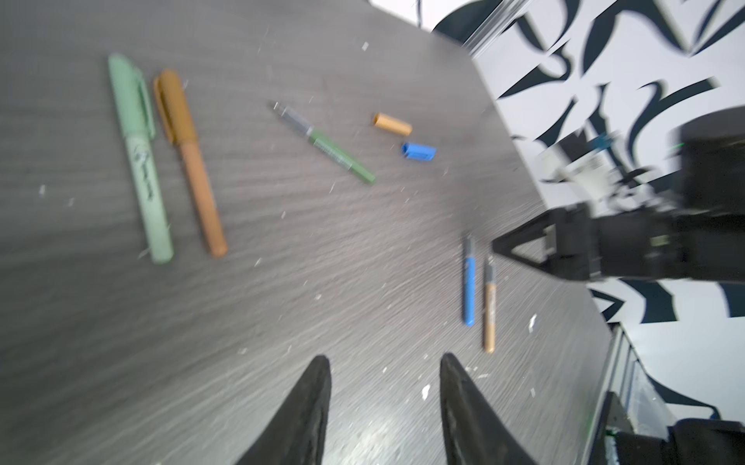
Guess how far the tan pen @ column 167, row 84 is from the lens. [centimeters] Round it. approx. 19 cm
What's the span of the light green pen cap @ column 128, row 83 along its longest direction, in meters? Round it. approx. 0.06 m
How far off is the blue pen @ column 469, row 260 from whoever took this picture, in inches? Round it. approx. 13 in
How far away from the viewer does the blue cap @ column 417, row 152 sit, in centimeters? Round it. approx. 36 cm
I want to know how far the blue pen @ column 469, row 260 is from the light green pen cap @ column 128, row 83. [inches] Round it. approx. 14 in
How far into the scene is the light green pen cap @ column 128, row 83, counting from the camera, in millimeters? approx. 178 mm
